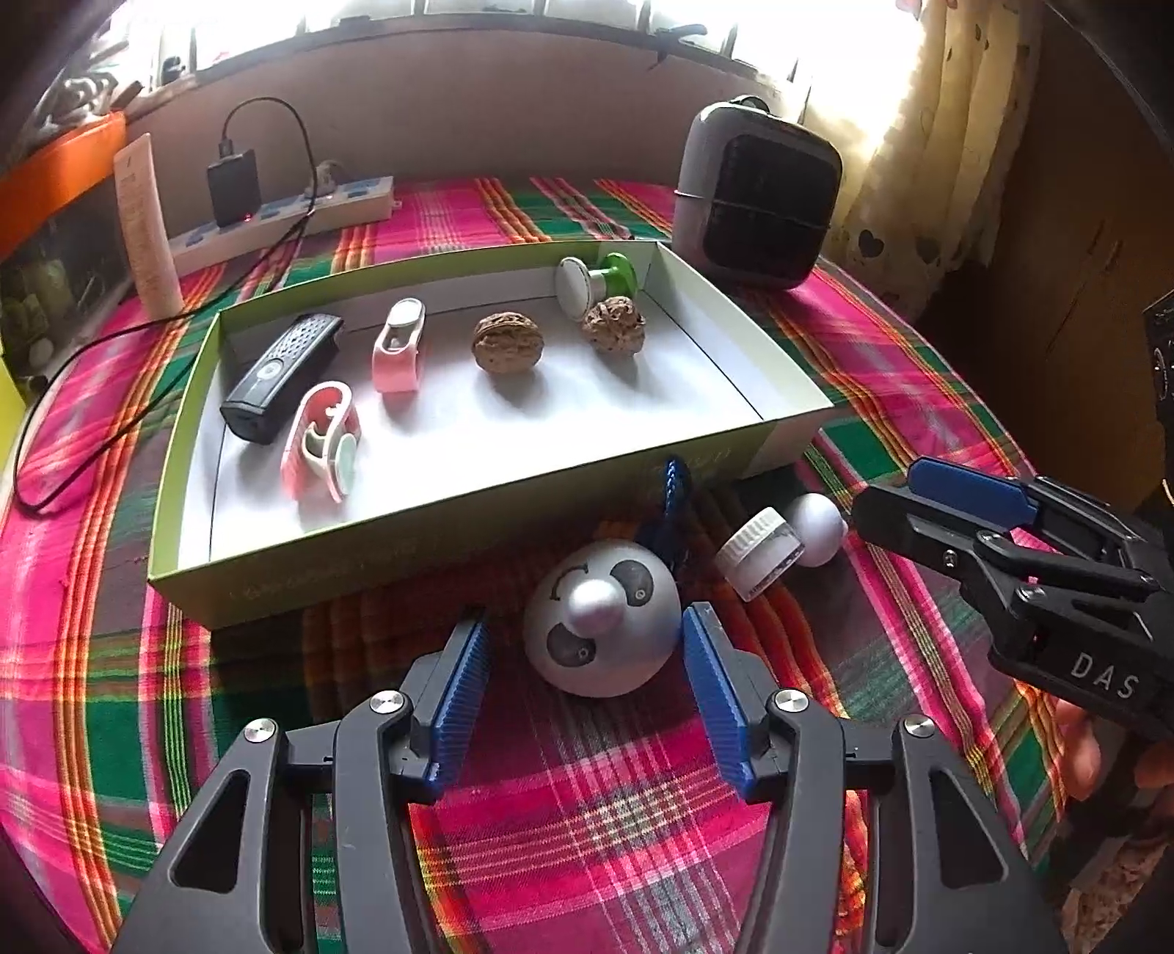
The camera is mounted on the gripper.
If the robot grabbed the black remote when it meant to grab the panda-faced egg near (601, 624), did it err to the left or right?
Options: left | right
left
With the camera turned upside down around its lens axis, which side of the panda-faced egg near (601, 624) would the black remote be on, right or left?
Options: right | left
right
